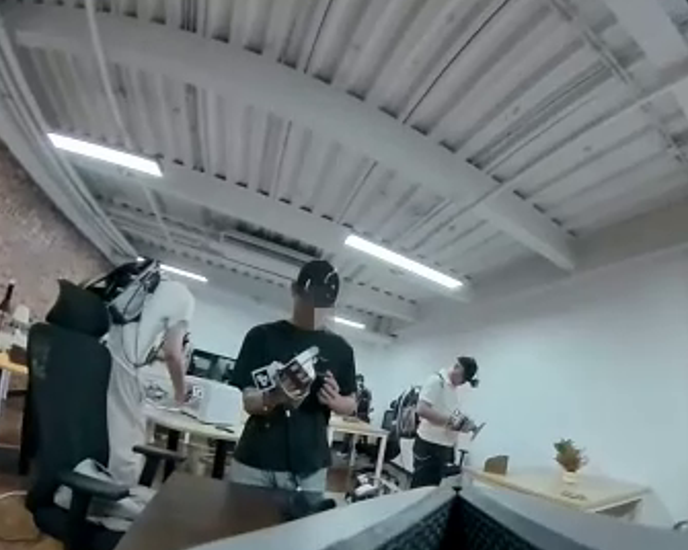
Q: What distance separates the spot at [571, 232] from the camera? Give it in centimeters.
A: around 242 cm
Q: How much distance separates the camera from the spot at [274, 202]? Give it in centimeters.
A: around 355 cm
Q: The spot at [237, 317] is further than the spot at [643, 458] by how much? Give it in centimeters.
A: around 412 cm
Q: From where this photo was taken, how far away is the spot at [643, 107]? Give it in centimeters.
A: around 119 cm
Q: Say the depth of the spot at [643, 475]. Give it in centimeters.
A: around 116 cm
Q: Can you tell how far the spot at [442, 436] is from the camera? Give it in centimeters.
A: around 200 cm
